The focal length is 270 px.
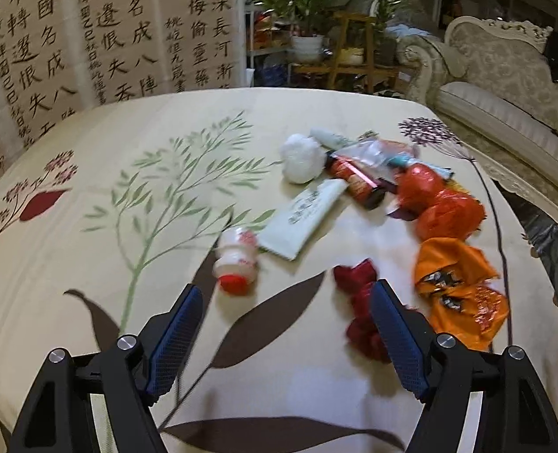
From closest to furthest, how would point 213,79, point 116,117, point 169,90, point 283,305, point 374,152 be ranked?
point 283,305 → point 374,152 → point 116,117 → point 169,90 → point 213,79

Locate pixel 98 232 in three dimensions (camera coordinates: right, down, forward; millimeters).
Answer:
(-161, 6, 200)

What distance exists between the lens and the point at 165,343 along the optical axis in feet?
0.248

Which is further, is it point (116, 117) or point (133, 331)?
point (116, 117)

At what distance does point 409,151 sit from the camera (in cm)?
24.8

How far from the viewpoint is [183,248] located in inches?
7.56

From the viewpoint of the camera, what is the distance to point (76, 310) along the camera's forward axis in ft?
0.486

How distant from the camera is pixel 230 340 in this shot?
0.146 meters

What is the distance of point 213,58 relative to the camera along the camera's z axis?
88.0 centimetres

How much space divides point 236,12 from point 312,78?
582mm

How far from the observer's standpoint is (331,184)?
8.74 inches

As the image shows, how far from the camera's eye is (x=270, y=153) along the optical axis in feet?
0.926

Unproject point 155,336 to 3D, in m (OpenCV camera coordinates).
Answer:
(-0.041, 0.037, 0.078)

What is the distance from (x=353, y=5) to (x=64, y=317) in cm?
190.1

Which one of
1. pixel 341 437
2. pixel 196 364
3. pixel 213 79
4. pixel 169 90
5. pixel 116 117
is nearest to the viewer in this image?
pixel 341 437

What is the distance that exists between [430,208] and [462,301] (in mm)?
81

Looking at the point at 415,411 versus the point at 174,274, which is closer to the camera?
the point at 415,411

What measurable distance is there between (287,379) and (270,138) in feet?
0.845

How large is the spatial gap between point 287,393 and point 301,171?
6.76 inches

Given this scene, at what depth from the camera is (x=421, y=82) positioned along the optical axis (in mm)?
1282

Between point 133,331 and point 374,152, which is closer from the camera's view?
point 133,331

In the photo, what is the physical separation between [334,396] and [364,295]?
0.193 ft

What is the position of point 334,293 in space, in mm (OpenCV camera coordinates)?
(35, 43, 168)
